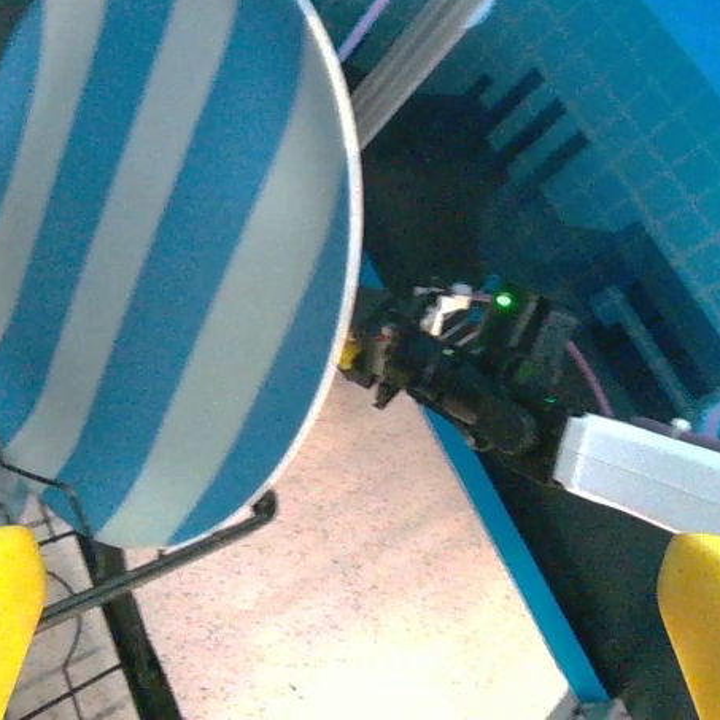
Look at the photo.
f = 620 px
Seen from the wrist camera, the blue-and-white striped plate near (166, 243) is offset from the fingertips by 59 millimetres to the left.
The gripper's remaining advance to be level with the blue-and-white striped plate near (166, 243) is 119 millimetres.
